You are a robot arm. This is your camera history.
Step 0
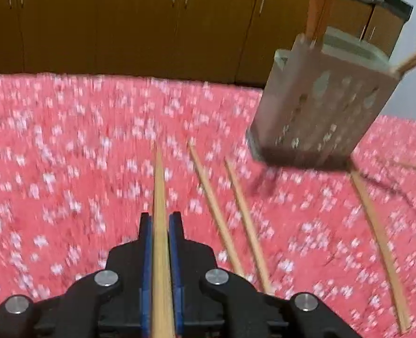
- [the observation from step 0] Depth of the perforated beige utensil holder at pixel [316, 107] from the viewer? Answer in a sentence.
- The perforated beige utensil holder at pixel [316, 107] has a depth from the camera of 261 millimetres.
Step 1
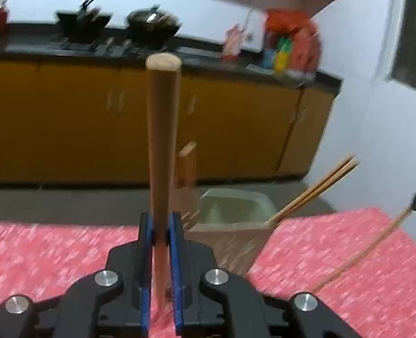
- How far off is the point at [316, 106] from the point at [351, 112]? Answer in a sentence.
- The distance separating the point at [351, 112] and the point at [316, 106] is roughly 270 millimetres.
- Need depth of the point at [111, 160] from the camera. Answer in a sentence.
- In this image, the depth of the point at [111, 160] is roughly 1460 millimetres.
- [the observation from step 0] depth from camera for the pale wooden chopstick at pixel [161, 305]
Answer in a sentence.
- From where the picture was taken, the pale wooden chopstick at pixel [161, 305] is about 72 millimetres away.
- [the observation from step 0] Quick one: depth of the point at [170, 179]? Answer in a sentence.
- The point at [170, 179] sits 267 millimetres from the camera.
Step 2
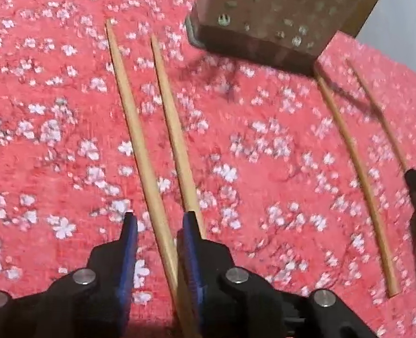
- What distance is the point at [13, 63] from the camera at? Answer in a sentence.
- The point at [13, 63] appears at a camera distance of 153 millimetres.
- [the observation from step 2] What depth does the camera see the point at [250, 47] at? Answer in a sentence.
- The point at [250, 47] sits 233 millimetres from the camera.
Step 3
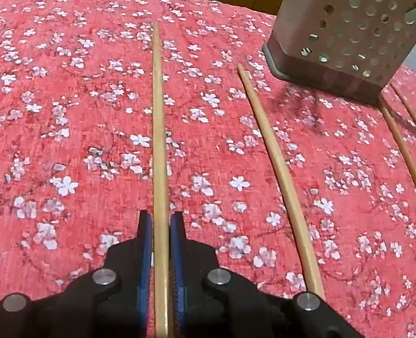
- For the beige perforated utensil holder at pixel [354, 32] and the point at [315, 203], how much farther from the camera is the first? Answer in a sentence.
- The beige perforated utensil holder at pixel [354, 32] is more remote from the camera than the point at [315, 203] by 33 millimetres.
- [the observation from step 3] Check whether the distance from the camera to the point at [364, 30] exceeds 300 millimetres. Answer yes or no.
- No.
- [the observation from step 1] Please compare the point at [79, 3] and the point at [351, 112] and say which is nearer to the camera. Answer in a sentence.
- Of the point at [79, 3] and the point at [351, 112], the one in front from the camera's view is the point at [79, 3].
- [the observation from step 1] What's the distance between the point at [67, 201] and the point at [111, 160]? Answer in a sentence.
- The actual distance between the point at [67, 201] and the point at [111, 160] is close to 323 millimetres.
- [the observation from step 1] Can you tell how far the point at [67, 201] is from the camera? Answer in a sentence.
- The z-distance from the camera to the point at [67, 201] is 1379 millimetres.
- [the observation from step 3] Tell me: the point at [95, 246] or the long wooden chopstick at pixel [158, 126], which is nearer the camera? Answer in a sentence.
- Measured from the camera, the closer of the point at [95, 246] and the long wooden chopstick at pixel [158, 126] is the point at [95, 246].
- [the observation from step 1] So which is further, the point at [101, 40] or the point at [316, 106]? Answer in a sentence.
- Depth comparison of the point at [101, 40] and the point at [316, 106]: the farther is the point at [316, 106].
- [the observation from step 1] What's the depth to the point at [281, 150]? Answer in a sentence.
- The point at [281, 150] sits 1957 millimetres from the camera.
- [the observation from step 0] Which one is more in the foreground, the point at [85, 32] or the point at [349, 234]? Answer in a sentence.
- Measured from the camera, the closer of the point at [85, 32] and the point at [349, 234] is the point at [349, 234].
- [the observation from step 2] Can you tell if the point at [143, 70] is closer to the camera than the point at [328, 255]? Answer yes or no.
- No.
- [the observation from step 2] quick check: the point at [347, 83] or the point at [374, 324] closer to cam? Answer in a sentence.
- Out of the point at [347, 83] and the point at [374, 324], closest to the camera is the point at [374, 324].
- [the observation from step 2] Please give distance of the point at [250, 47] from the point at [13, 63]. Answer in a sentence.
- In the real scene, the point at [250, 47] and the point at [13, 63] are separated by 190 millimetres, point to point.
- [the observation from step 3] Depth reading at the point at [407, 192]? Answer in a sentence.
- Relative to the camera, the point at [407, 192] sits at a depth of 197 millimetres.
